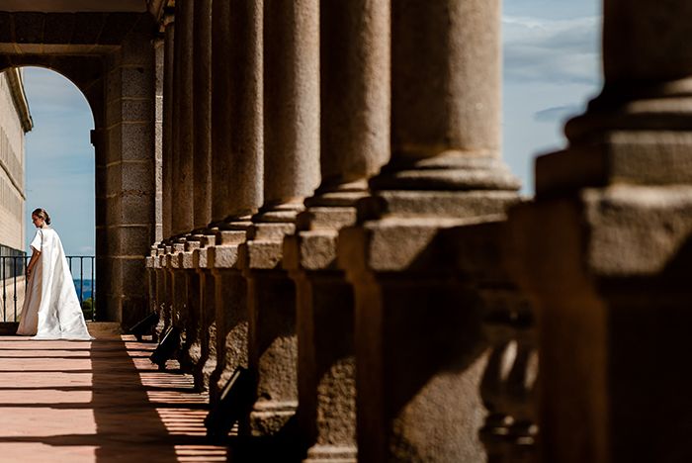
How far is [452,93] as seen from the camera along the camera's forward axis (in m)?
5.17

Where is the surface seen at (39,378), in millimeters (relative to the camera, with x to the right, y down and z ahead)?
(-3002, 1436, 13188)

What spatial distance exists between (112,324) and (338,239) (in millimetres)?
17461

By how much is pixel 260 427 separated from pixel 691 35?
5.31 metres

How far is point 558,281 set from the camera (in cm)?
314

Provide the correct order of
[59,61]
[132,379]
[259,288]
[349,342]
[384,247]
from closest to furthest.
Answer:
1. [384,247]
2. [349,342]
3. [259,288]
4. [132,379]
5. [59,61]

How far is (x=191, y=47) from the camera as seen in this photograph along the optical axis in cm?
1712

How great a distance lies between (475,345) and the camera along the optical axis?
5.10 m

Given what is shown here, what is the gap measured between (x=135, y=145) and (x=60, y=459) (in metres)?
15.2

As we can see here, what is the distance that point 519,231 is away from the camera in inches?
134

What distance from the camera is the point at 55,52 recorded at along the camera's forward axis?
23.3 metres

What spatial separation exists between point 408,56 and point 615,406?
249 centimetres

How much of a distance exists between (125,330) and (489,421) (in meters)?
18.5

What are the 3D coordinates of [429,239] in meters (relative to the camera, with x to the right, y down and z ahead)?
(0.31, 0.03, 4.98)

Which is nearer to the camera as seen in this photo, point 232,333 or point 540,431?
point 540,431

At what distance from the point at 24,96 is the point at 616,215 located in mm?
69517

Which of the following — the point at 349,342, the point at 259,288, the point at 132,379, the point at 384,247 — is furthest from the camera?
the point at 132,379

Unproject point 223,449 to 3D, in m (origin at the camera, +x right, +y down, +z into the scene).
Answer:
(-0.73, 1.30, 8.05)

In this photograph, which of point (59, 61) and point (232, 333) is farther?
point (59, 61)

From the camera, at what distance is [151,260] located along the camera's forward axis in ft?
68.0

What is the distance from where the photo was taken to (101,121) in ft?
76.6

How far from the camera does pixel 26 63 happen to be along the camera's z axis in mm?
23531

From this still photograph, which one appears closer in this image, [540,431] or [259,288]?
[540,431]
